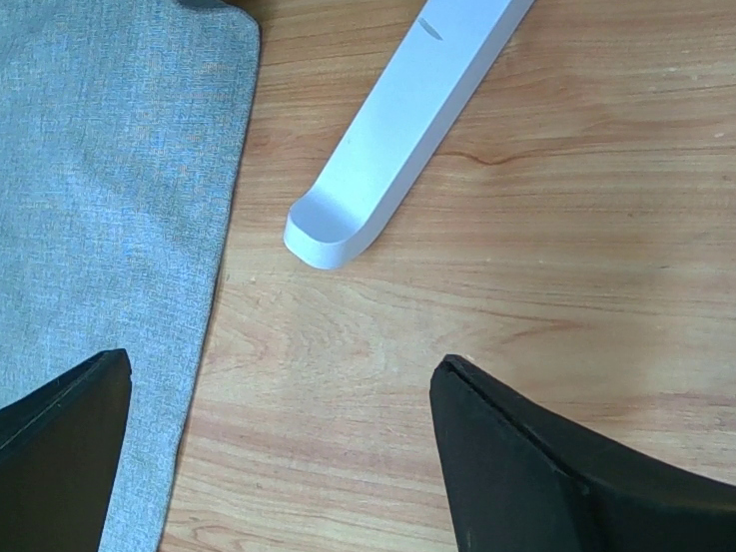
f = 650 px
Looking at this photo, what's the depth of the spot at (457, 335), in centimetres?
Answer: 26 centimetres
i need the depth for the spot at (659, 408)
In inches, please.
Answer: 9 inches
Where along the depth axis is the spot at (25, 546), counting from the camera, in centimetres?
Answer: 9 centimetres
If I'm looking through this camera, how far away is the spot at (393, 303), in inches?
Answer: 11 inches
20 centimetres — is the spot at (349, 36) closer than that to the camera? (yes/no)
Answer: No
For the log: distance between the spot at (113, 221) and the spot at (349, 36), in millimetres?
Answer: 153 millimetres
